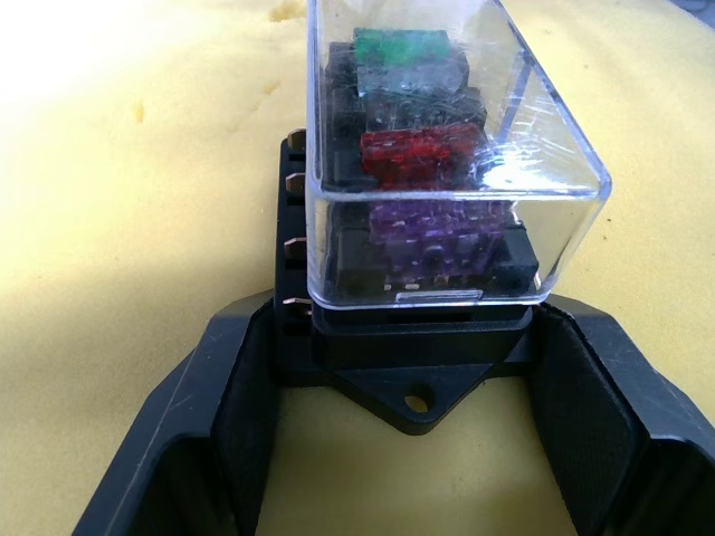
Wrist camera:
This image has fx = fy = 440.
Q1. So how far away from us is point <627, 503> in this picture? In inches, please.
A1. 2.4 in, roughly.

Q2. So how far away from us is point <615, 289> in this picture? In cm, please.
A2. I'd say 11.1 cm.

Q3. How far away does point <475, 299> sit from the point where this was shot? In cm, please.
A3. Looks like 7.3 cm.

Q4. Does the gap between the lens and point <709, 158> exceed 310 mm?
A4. No.

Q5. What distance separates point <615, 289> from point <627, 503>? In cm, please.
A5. I'd say 6.3 cm.

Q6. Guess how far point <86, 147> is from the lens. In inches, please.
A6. Close to 5.7 in.

